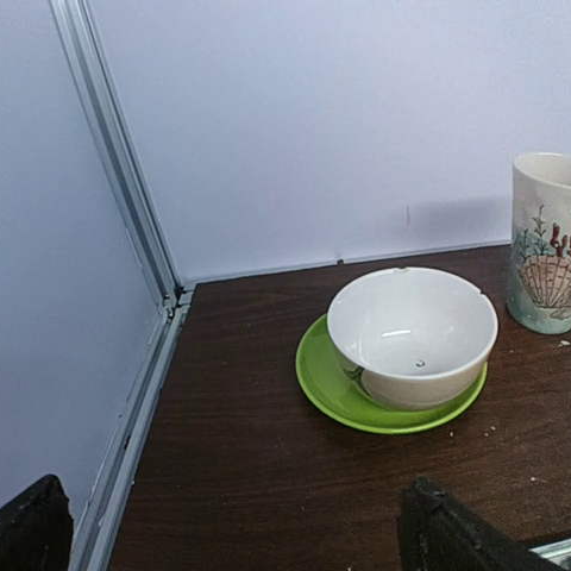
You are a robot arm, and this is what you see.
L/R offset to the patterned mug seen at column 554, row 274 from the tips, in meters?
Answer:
right 0.25 m
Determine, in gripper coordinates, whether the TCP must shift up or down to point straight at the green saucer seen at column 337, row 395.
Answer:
down
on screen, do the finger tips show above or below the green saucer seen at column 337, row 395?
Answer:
below
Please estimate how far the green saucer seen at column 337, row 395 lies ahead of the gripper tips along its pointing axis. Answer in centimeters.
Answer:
16 cm
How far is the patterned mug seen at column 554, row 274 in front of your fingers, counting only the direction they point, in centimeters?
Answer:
17 cm
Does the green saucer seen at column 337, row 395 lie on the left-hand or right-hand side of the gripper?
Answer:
right
